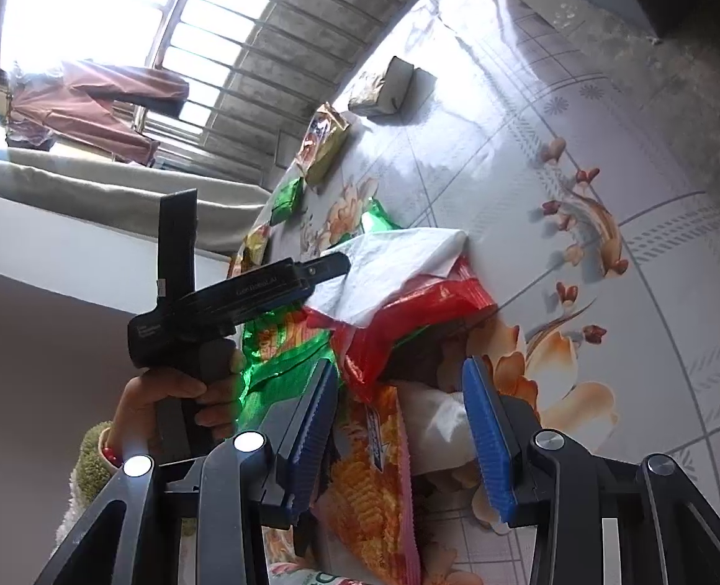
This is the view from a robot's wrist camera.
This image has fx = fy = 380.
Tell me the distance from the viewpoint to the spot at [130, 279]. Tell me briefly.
About 42.7 inches.
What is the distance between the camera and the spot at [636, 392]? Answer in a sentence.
The spot at [636, 392] sits about 4.6 inches away.
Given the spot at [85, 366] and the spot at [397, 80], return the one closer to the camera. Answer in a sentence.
The spot at [397, 80] is nearer.
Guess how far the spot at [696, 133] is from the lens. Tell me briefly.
Somewhere near 16.4 inches.
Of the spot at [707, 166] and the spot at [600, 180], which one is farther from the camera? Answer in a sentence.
The spot at [707, 166] is more distant.
